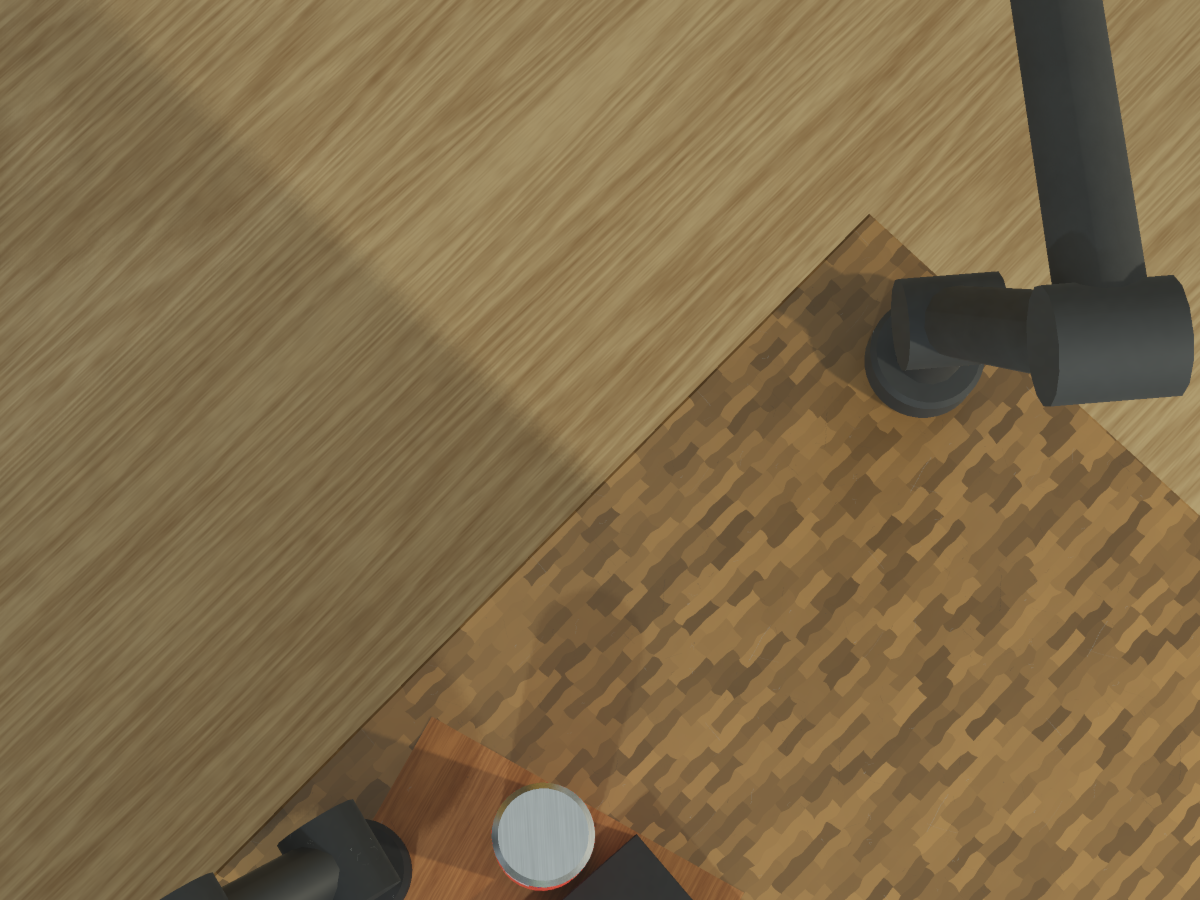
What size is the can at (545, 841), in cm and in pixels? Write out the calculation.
Physical size ≈ 6.5 cm
Opposite edges: (520, 789), (566, 882)
Size in the image = √((566 - 520)² + (882 - 789)²) = 104 px
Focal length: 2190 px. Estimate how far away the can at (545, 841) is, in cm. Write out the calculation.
Depth = focal length · physical size / size in the image = 2190 · 6.5 / 104 = 136.9 cm
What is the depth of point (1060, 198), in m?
1.125
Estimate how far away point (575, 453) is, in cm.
241.3
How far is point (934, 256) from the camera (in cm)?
247.7
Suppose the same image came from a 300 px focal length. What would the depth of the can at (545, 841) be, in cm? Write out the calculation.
Depth = focal length · physical size / size in the image = 300 · 6.5 / 104 = 18.8 cm
